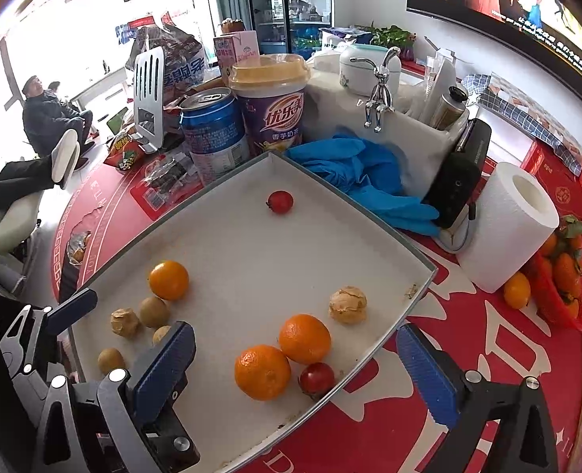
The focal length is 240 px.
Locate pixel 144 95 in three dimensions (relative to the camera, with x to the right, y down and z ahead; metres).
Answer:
(-0.195, -0.193, 0.243)

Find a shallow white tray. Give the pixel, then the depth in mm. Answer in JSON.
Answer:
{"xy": [252, 260], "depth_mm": 211}

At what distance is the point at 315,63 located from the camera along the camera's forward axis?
25.6cm

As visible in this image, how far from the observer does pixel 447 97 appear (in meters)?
0.145

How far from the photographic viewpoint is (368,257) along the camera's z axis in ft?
0.674

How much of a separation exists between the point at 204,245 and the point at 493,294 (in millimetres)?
291

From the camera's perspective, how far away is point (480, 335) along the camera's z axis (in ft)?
0.504

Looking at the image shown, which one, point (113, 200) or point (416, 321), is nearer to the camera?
point (416, 321)

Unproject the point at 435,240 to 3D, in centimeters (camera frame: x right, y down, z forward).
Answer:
(14.5, 0.1, 21.4)

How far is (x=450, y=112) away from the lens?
0.493 feet

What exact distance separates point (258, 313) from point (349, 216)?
114 mm

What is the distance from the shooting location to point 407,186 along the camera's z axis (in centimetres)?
21.9

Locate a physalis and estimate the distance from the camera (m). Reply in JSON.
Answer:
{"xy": [348, 304], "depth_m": 0.162}

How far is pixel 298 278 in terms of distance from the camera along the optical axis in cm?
19.9

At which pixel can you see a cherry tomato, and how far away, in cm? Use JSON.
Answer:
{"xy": [316, 379], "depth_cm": 13.5}

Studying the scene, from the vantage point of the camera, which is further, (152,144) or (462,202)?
(152,144)

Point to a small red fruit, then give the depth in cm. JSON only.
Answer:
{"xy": [280, 202], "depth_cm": 22.9}

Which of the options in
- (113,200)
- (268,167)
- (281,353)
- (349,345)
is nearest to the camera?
(281,353)

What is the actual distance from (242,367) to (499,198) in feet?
0.723

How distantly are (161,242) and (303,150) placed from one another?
170 mm

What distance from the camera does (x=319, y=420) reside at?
5.26 inches

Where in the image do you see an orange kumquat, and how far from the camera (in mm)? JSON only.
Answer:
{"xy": [168, 280], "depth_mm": 176}

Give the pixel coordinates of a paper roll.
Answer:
(509, 229)
